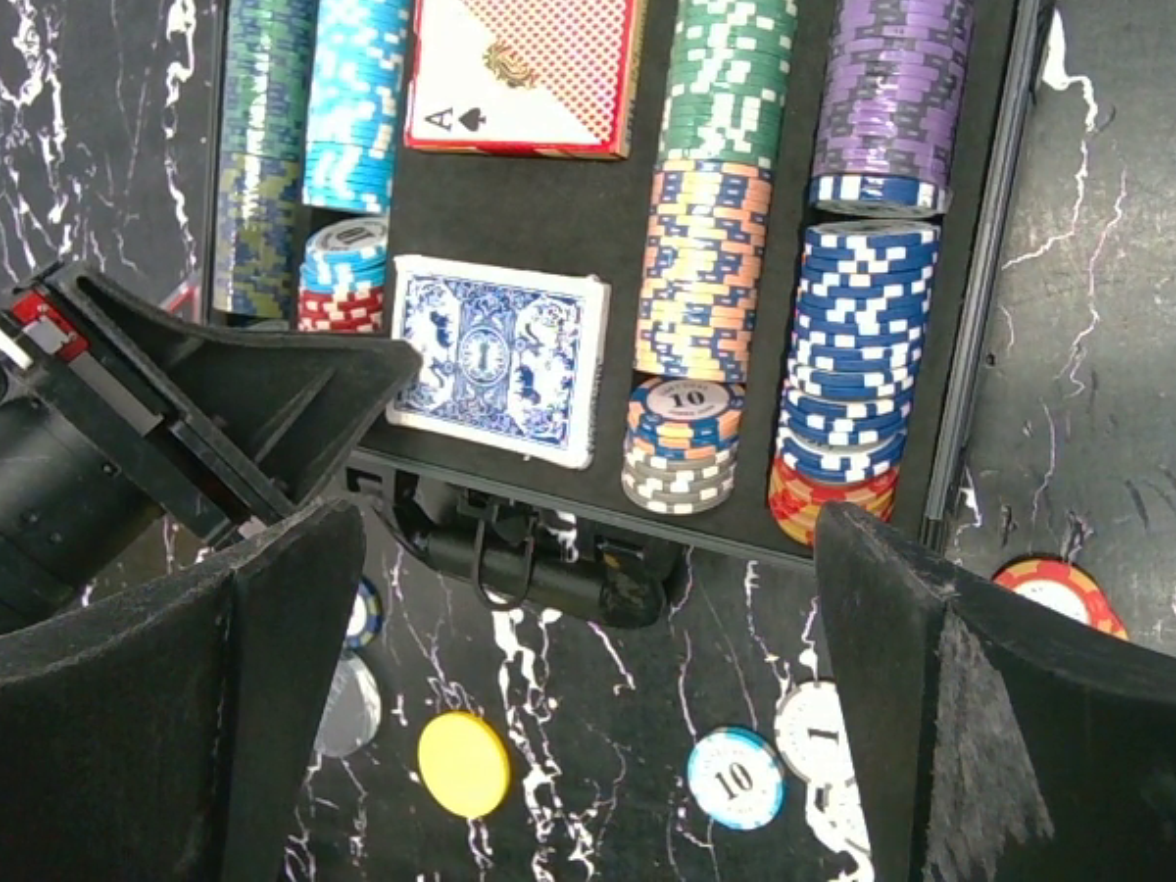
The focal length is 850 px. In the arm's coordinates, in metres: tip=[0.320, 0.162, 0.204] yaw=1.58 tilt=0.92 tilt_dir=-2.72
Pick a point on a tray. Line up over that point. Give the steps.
Tray: pixel (518, 214)
Spot straight below the gripper: (791, 455)
Error right in the image ~ -0.102 m
Error up in the image ~ 0.084 m
Image right, in the arm's axes = (cos(yaw), sin(yaw)) = (cos(1.58), sin(1.58)) = (-0.009, 1.000)
Image up, in the arm's axes = (-sin(yaw), cos(yaw)) = (-1.000, -0.009)
Move = error right * image right + error up * image up = -0.102 * (-0.009, 1.000) + 0.084 * (-1.000, -0.009) = (-0.083, -0.103) m
Goal = tip + move = (0.320, 0.162) + (-0.083, -0.103) = (0.237, 0.059) m
Distance to move = sqrt((-0.083)**2 + (-0.103)**2) = 0.132 m
Lined up before the move (within 0.02 m)? 0.132 >= 0.02, so no
